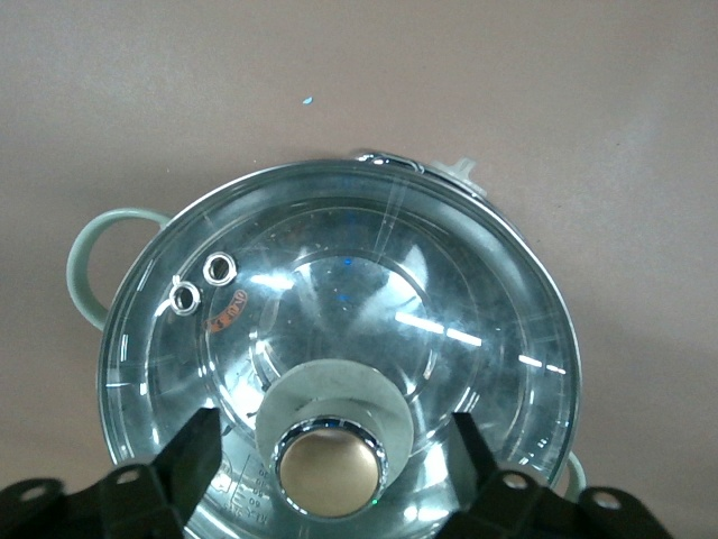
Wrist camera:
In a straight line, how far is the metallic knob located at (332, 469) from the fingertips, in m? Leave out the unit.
0.011

